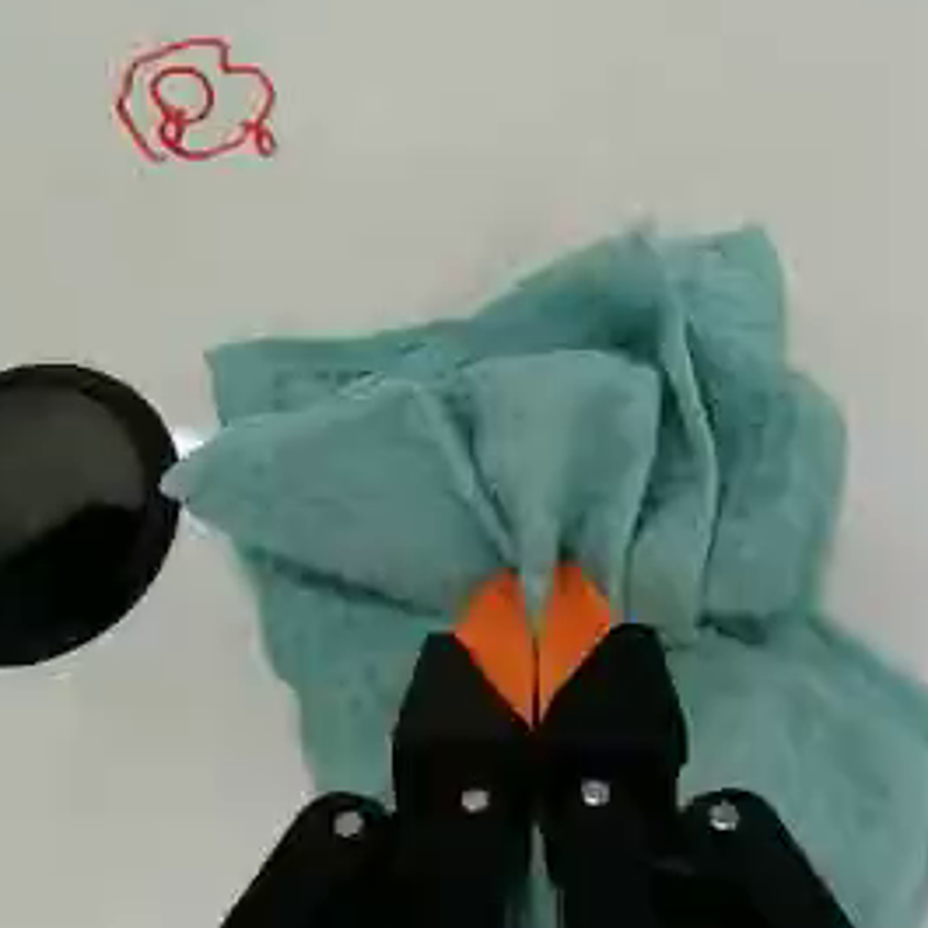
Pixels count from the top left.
Should the red scribble go down or up in the frame in order to reach the green towel at 618,418?
down
The red scribble is where the green towel at 618,418 has to end up. Which way does it move, left or right?
left
Is the red scribble narrower than a width of 0.095 meters? Reply YES or NO.
YES
